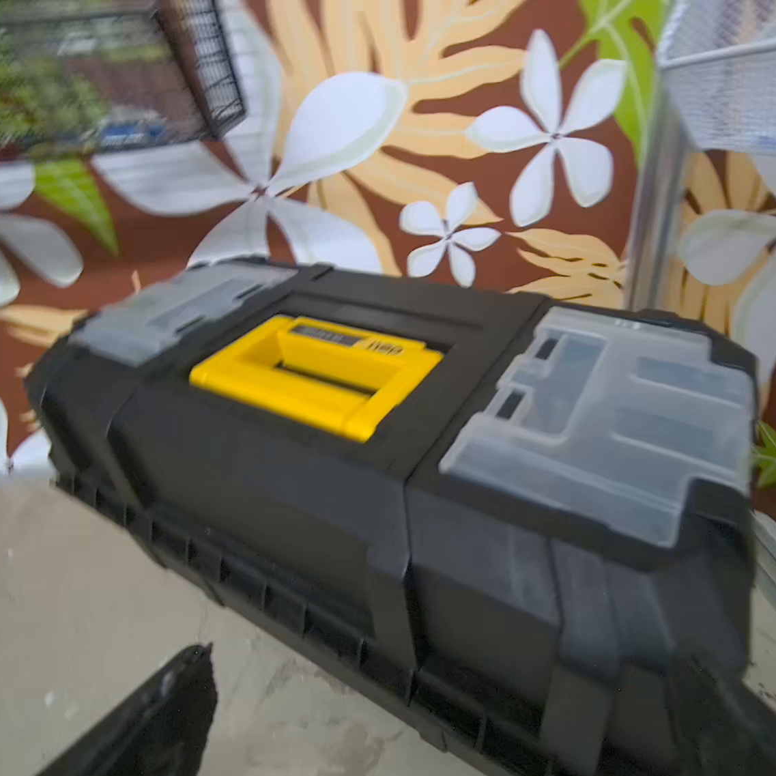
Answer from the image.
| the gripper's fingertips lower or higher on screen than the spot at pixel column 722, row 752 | Higher |
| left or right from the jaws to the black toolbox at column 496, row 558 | Right |
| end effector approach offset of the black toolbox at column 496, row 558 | 4.9 cm |
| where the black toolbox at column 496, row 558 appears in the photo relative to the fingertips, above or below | Above |
